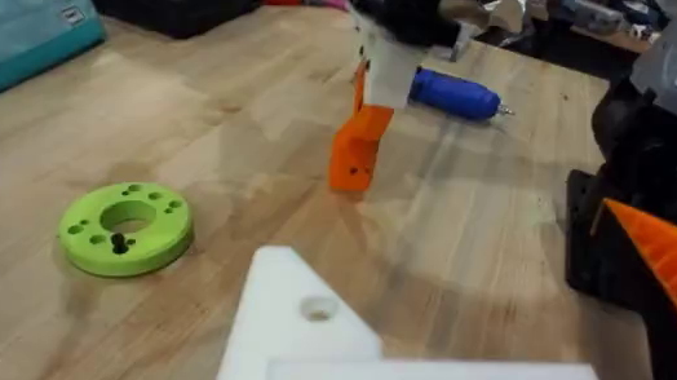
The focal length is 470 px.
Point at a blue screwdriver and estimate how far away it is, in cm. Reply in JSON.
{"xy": [456, 92], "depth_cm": 61.3}
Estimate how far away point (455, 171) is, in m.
0.527
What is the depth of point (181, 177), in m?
0.428
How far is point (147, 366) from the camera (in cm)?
28.5
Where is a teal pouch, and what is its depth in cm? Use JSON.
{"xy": [21, 17], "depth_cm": 49.6}
